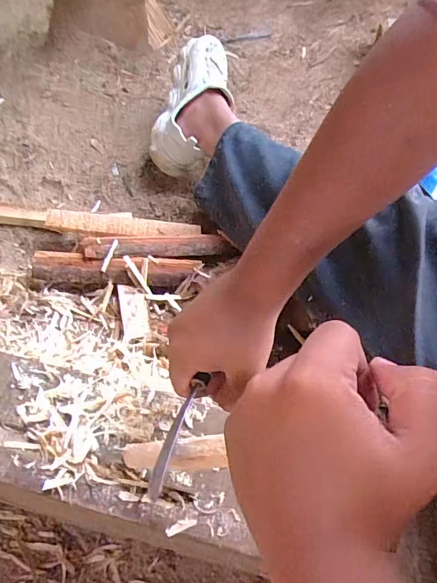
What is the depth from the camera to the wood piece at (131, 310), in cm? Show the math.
Opposite edges: (122, 285), (129, 342)
Actual size across the view: about 8.1 cm
Size in the image = sqrt((129 - 122)^2 + (342 - 285)^2) = 57 px
Focal length: about 440 px
Distance = focal length * actual size / size in the image = 440 * 8.1 / 57 = 62.5 cm
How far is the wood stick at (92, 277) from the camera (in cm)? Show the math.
Opposite edges: (31, 265), (192, 274)
Actual size across the view: about 23.3 cm
Size in the image = sqrt((192 - 31)^2 + (274 - 265)^2) = 161 px
Distance = focal length * actual size / size in the image = 440 * 23.3 / 161 = 63.7 cm
